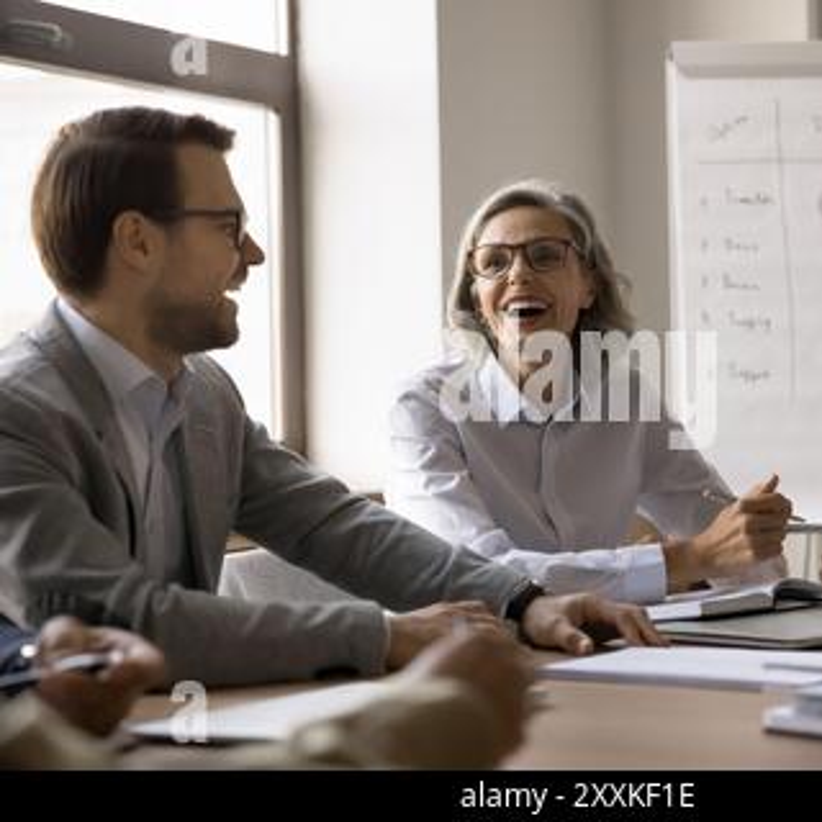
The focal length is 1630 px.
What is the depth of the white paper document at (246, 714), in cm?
139.8
